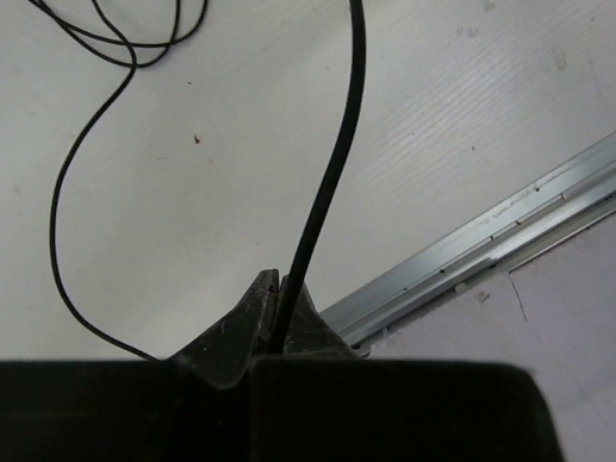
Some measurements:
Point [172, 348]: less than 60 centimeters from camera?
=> yes
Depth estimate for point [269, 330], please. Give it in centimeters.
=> 9.6 centimeters
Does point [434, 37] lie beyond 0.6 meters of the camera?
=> no
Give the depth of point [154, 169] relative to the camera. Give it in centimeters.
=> 31.5 centimeters
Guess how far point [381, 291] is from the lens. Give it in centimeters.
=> 33.8 centimeters
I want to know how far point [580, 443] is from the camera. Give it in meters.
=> 0.373 meters
